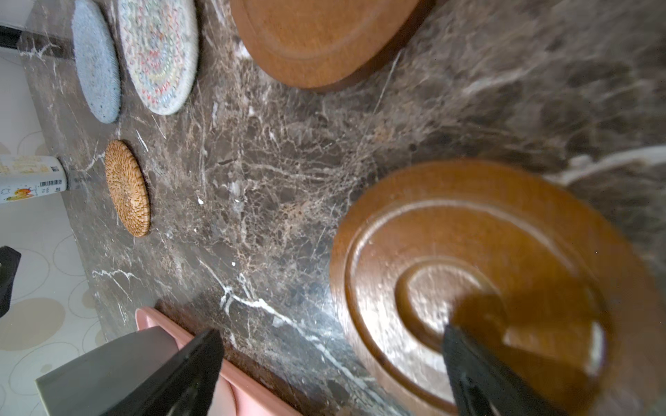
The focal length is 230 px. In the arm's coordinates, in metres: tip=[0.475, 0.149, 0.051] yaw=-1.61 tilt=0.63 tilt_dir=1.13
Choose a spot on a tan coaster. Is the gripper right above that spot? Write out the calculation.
Tan coaster: at (126, 184)
Spot straight below the gripper: (360, 303)
Offset right in the image ≈ -0.295 m
Offset up in the image ≈ 0.032 m
Image right, in the arm's axes = (cos(yaw), sin(yaw)) = (cos(-1.61), sin(-1.61)) = (-0.039, -0.999)
Image up, in the arm's axes = (-sin(yaw), cos(yaw)) = (0.999, -0.039)
Move = offset right · image right + offset up · image up = -0.295 · (-0.039, -0.999) + 0.032 · (0.999, -0.039) = (0.043, 0.293) m
Target = tip + move = (0.475, 0.149) + (0.043, 0.293) = (0.518, 0.442) m
Distance to move = √(0.043² + 0.293²) = 0.296 m
Lined up (within 0.02 m)? 0.296 ≥ 0.02, so no
